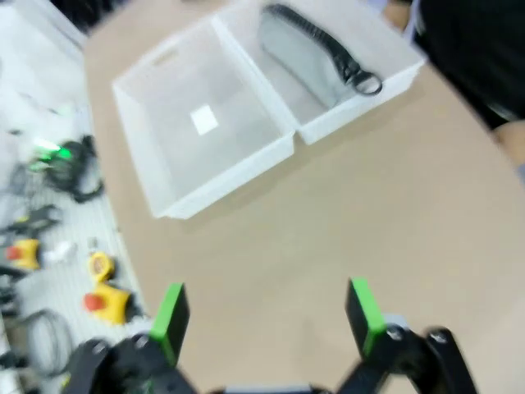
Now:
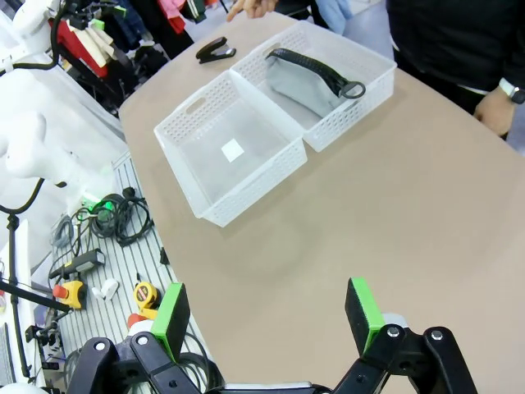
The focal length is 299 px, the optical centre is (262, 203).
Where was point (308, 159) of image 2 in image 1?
[296, 151]
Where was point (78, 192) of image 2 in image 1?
[31, 141]
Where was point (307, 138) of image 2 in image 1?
[299, 133]
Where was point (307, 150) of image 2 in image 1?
[296, 143]
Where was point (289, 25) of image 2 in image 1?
out of view
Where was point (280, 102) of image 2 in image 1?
[269, 67]
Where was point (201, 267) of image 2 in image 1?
[161, 261]
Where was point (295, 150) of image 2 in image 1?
[284, 147]
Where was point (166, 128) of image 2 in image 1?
[129, 83]
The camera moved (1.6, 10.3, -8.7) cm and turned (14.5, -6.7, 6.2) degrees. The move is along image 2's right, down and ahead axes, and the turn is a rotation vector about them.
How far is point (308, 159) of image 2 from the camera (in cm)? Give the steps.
Match in image 1: (296, 151)
Lens distortion: small
Without the rotation = (296, 151) rotated by (-14.5, 6.7, -6.2) degrees = (330, 222)
Disparity in y = 222 - 159 = 63 px
Pixels from centre = 222 - 203 = 19 px
Depth = (focal length × move down - pixels from centre × move ahead) / disparity = (299 × 10.3 - 19 × (-8.7)) / 63 = (3079.7 - (-165.3)) / 63 = 3245 / 63 = 51.5 cm
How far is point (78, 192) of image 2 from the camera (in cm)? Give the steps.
Match in image 1: (31, 141)
Lens distortion: too large to triangulate
Estimated depth ≈ 82.5 cm
